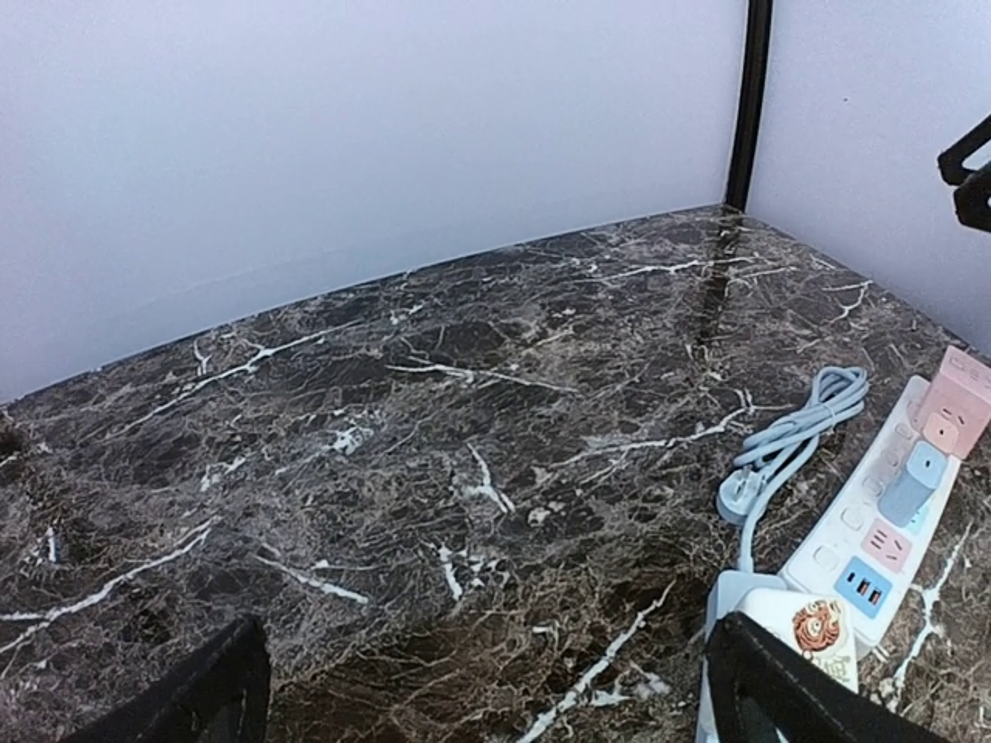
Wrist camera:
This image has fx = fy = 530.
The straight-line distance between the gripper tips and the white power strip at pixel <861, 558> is 29.0 centimeters.
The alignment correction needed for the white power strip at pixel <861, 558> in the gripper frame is 23.1 centimeters to the right and 12.1 centimeters down.
